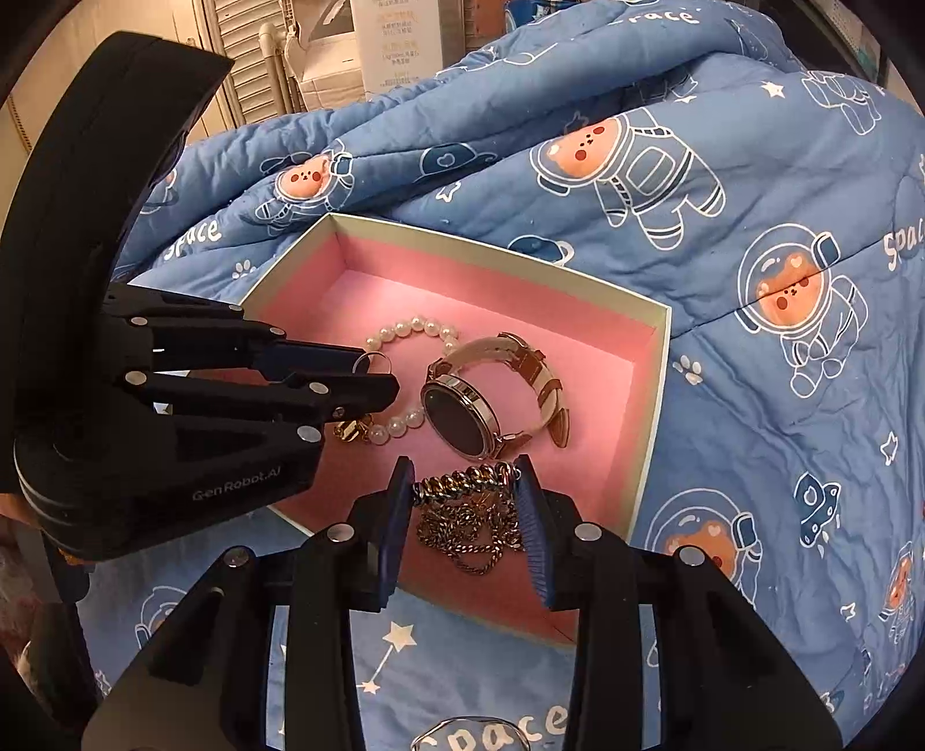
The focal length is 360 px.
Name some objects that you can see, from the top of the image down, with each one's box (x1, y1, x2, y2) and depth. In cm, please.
1. pink box: [243, 214, 671, 641]; 22.5 cm
2. wristwatch: [421, 332, 569, 460]; 14.3 cm

